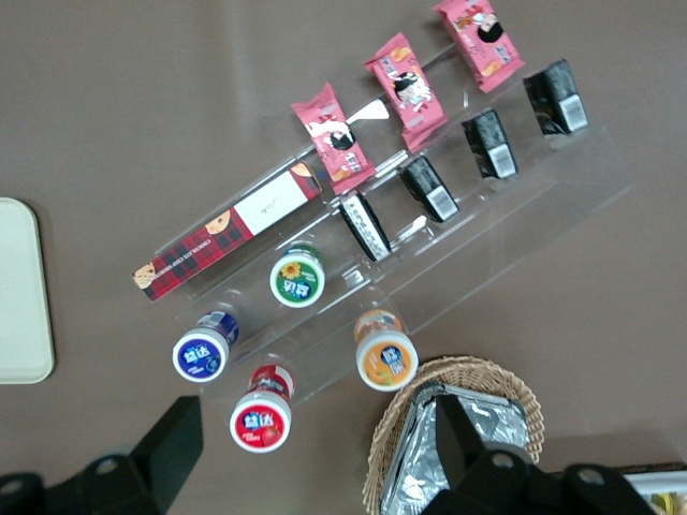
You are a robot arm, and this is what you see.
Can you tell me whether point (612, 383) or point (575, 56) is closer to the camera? point (575, 56)
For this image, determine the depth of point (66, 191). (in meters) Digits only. 0.559
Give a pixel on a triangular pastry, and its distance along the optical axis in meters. Not found
